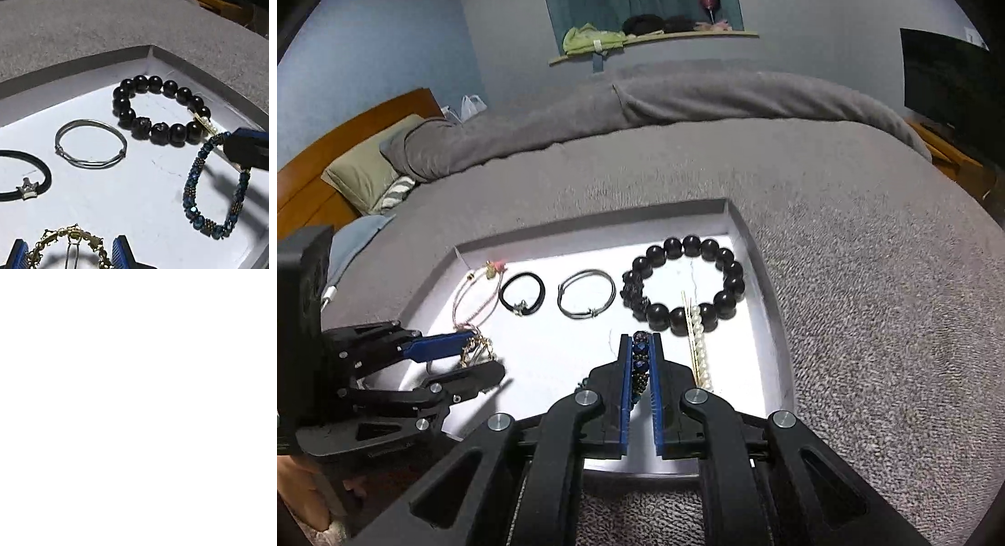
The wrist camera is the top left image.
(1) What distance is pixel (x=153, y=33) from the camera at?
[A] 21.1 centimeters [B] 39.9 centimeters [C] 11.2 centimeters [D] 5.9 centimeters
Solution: [B]
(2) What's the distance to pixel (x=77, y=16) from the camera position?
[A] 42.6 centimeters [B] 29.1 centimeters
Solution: [A]
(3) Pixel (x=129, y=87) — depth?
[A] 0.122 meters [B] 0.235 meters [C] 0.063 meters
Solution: [B]
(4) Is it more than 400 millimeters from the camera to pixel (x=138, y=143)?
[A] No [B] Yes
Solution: [A]
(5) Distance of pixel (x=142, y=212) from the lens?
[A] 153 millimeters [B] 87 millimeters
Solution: [A]
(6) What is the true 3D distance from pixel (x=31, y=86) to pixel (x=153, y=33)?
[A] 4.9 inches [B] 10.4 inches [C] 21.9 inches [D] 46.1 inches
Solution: [B]
